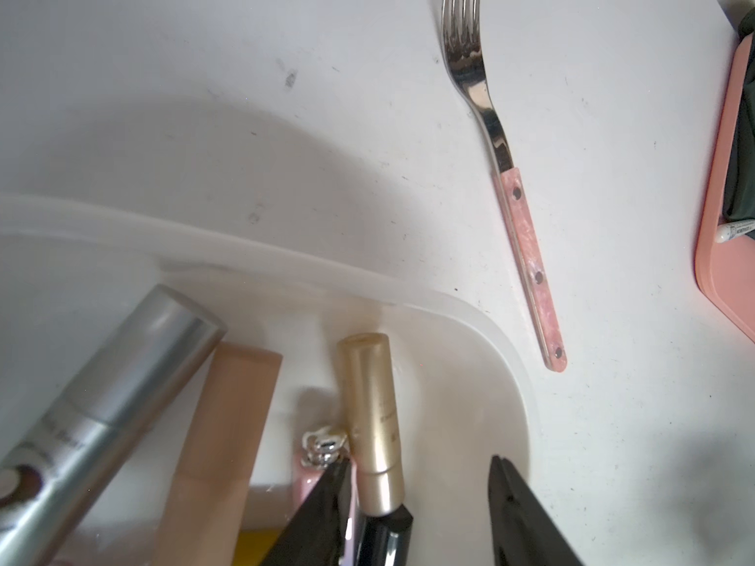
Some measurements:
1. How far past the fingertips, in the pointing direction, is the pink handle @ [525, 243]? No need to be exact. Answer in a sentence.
Measured along the approach axis, the fingertips are short of the pink handle @ [525, 243] by 11 cm.
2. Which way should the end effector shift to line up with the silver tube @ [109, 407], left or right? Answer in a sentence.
The side of the gripper that the silver tube @ [109, 407] is on is the left.
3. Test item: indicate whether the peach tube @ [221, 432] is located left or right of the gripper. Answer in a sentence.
To bring the tool in line with the peach tube @ [221, 432], nudge it left.
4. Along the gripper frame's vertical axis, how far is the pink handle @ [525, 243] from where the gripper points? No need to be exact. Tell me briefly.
Go 3 cm up.
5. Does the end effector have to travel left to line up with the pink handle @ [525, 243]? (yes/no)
no
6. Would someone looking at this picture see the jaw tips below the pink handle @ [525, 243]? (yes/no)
Yes.
